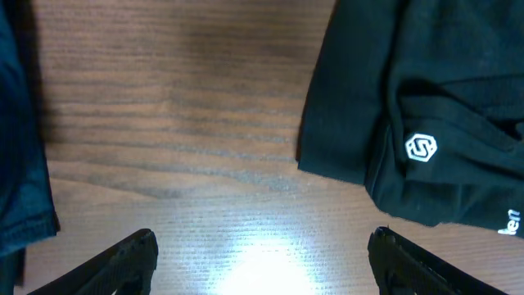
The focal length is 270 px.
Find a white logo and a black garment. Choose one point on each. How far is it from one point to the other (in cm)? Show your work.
White logo: pixel (421, 144), depth ≈ 16.9 cm
Black garment: pixel (419, 74), depth ≈ 19.0 cm
Offset in the image plane ≈ 5.2 cm
Depth offset = 19.0 - 16.9 = 2.1 cm
Total distance = √(offset in the image plane² + depth offset²) = √(5.2² + 2.1²) = 5.6 cm
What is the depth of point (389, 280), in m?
0.082
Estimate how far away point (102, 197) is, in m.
0.192
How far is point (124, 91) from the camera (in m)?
0.187
